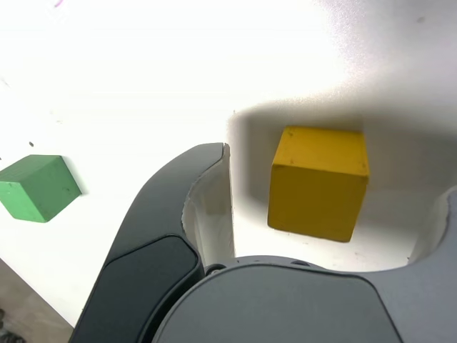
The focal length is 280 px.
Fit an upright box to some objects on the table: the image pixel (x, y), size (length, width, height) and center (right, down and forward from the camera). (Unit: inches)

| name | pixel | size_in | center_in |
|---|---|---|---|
| yellow cube | [319, 178] | [1.6, 1.6, 1.6] | [1.8, 0.1, 5.6] |

